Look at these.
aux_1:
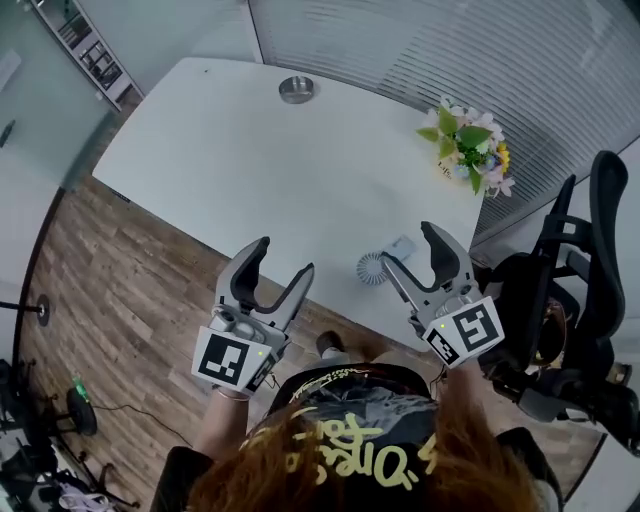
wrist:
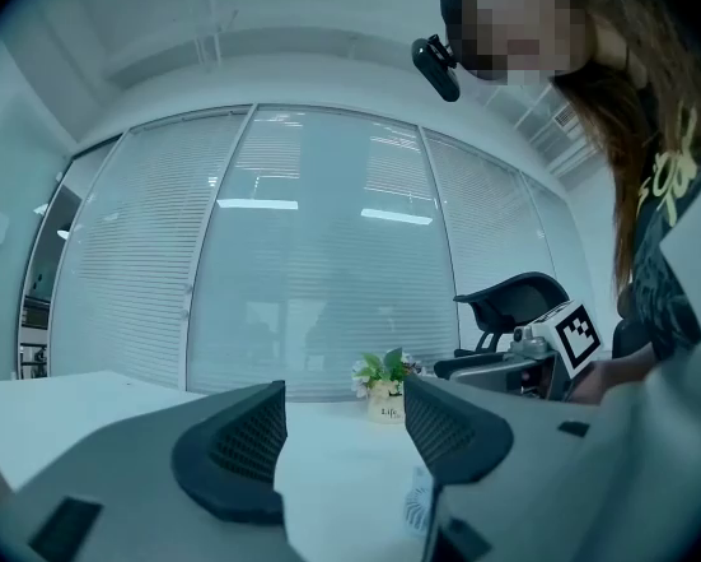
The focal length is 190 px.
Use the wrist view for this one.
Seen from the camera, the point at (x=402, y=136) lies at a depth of 99.6 centimetres.
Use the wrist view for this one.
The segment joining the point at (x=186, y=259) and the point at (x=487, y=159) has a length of 204.1 centimetres.
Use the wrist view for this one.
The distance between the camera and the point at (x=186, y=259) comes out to 61.2 centimetres.
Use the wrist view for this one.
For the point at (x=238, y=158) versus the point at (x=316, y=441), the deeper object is the point at (x=238, y=158).
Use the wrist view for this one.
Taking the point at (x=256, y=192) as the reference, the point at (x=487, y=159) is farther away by 45.8 centimetres.
